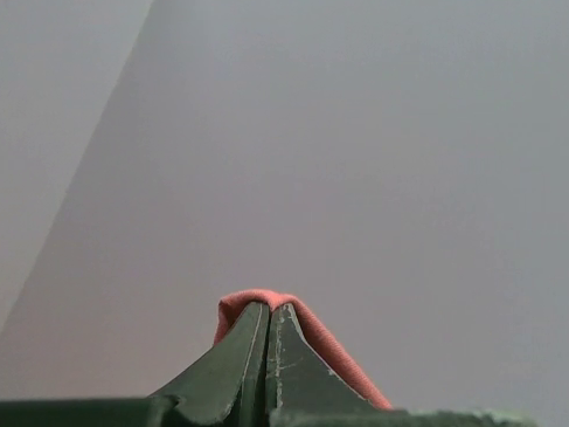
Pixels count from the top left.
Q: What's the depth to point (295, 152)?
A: approximately 724 mm
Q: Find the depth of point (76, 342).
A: approximately 777 mm
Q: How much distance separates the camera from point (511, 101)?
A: approximately 716 mm
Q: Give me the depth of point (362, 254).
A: approximately 759 mm
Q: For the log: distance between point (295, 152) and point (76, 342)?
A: approximately 492 mm
